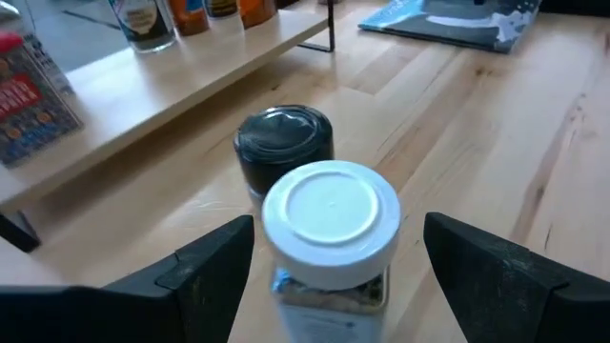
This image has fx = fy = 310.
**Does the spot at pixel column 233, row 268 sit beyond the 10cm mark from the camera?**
No

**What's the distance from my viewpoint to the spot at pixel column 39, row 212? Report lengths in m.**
Depth: 0.277m.

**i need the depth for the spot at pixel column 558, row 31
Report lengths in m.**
Maybe 0.411m.

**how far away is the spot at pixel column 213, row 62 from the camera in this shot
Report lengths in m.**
0.352m from the camera.

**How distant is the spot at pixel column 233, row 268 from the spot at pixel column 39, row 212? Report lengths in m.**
0.293m

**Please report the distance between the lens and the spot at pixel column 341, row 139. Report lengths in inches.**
The spot at pixel column 341, row 139 sits about 11.8in away.

